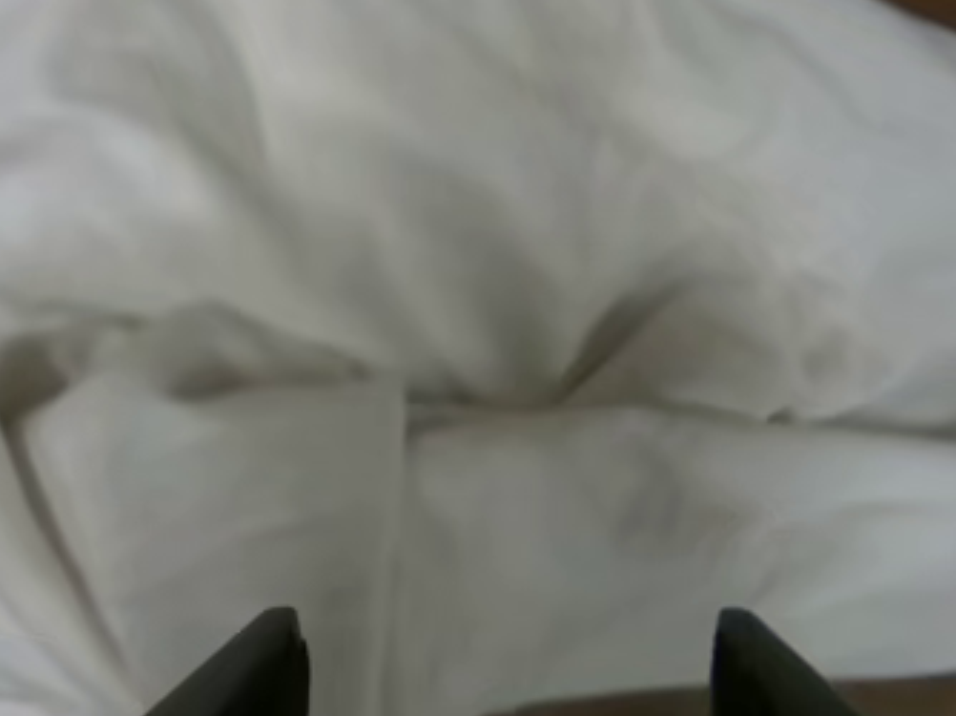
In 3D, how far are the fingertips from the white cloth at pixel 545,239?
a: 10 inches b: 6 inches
b: 6 inches
